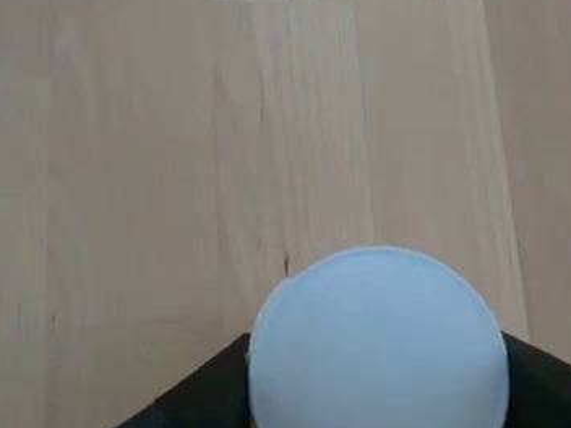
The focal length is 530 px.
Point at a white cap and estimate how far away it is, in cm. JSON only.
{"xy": [378, 354], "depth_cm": 8.8}
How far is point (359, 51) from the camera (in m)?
0.174
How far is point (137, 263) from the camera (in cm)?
15.1
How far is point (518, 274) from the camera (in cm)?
16.8
